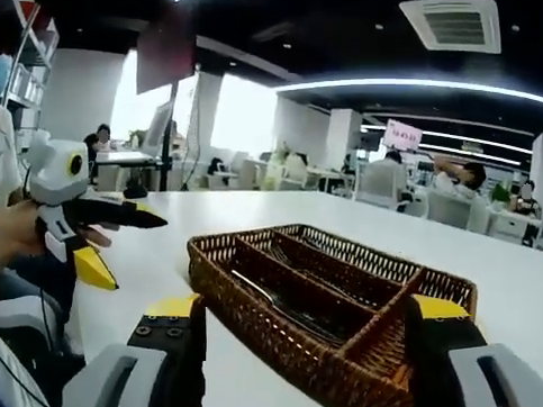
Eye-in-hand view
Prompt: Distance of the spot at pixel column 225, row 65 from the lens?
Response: About 4555 millimetres

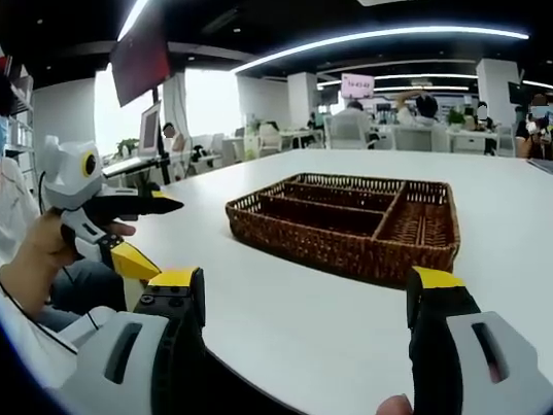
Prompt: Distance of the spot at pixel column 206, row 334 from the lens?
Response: About 184 millimetres

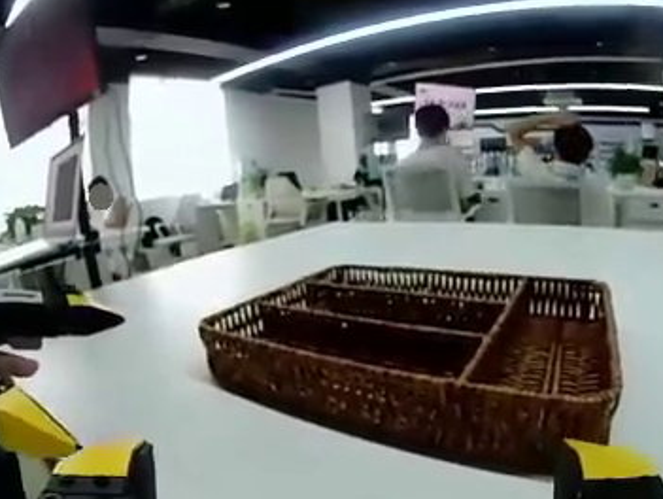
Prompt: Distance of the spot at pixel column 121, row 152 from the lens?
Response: About 4458 millimetres

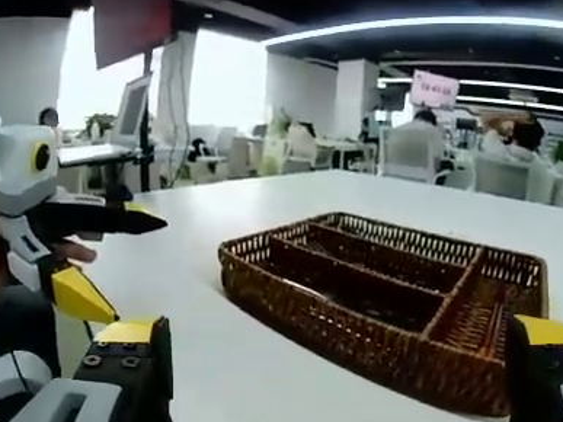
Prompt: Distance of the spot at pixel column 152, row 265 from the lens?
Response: About 425 millimetres

